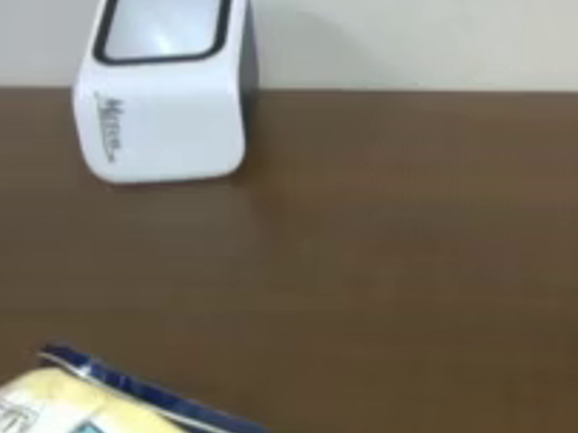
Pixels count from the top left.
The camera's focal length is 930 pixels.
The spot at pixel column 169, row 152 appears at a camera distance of 54.6 centimeters.
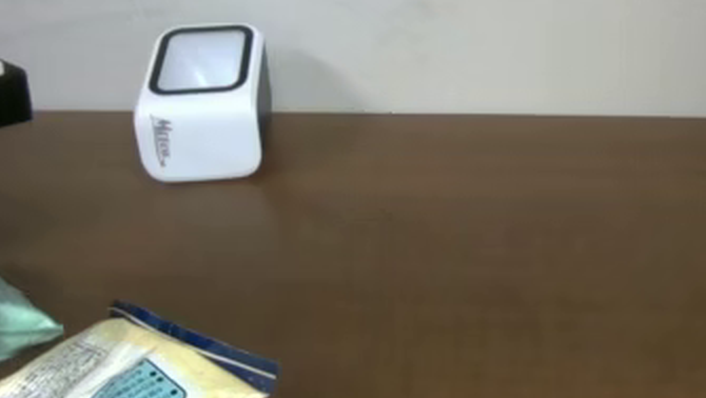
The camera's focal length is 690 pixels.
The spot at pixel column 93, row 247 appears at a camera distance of 48.3 centimeters.
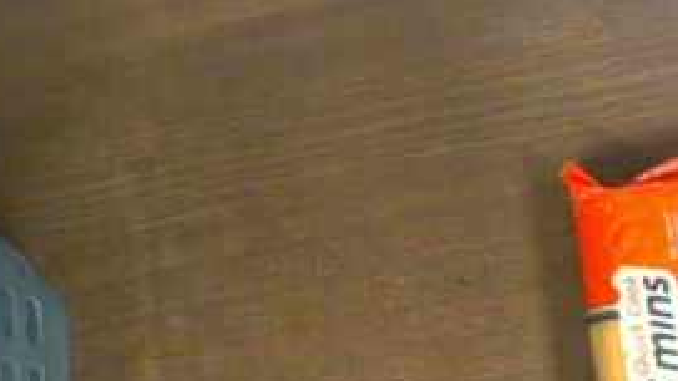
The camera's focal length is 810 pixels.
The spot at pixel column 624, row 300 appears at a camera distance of 32.9 centimeters.
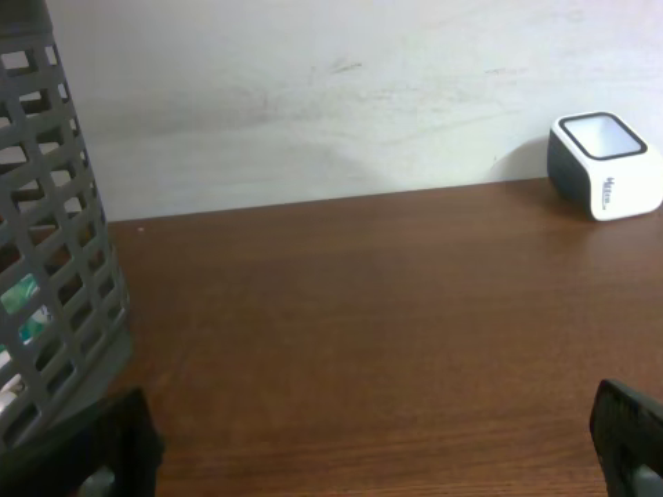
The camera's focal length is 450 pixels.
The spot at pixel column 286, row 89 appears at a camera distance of 57.3 centimeters.
